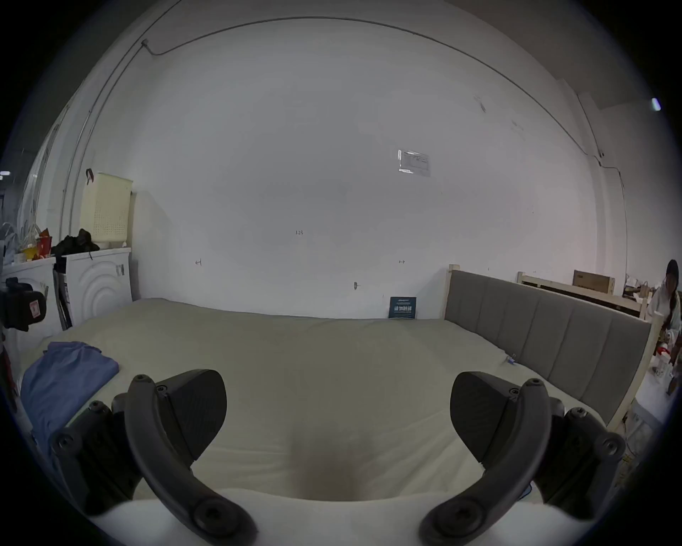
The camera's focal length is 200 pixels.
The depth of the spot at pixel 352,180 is 108.6 cm.
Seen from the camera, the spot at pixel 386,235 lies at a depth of 114.6 cm.
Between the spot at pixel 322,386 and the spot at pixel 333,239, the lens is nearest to the spot at pixel 322,386.
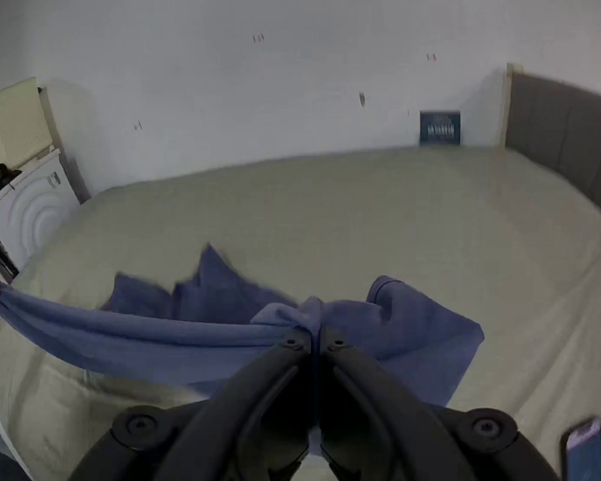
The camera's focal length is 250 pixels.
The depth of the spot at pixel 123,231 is 64.1 cm.
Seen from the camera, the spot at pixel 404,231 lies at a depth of 42.7 cm.
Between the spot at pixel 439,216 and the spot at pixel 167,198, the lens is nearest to the spot at pixel 439,216.
